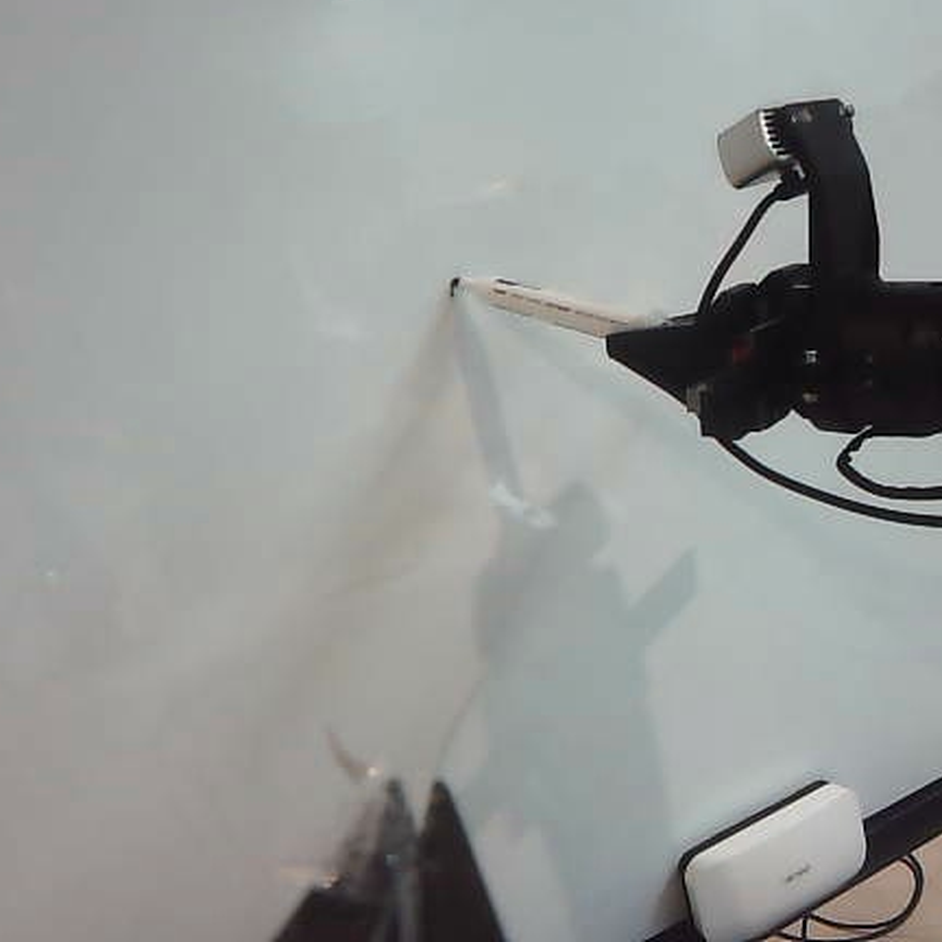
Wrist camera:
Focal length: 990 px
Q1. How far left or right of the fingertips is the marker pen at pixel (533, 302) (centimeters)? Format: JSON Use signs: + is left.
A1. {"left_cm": -2}

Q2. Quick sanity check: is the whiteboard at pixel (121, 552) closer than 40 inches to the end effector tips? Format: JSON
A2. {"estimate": true}

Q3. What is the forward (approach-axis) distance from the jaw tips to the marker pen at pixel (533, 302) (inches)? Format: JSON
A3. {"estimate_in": 16}

